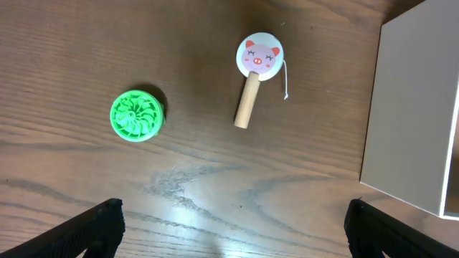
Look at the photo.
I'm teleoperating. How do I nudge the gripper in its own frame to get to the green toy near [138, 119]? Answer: Left 9.2 centimetres / down 2.0 centimetres / forward 14.1 centimetres
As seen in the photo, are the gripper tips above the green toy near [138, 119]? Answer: No
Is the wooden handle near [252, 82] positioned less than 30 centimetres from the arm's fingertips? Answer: Yes
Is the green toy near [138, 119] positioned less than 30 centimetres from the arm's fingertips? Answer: Yes
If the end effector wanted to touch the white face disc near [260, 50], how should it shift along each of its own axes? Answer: Right 3.1 centimetres / up 4.0 centimetres / forward 18.3 centimetres
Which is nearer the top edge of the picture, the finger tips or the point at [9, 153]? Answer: The point at [9, 153]
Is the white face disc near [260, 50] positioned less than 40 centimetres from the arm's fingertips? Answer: Yes
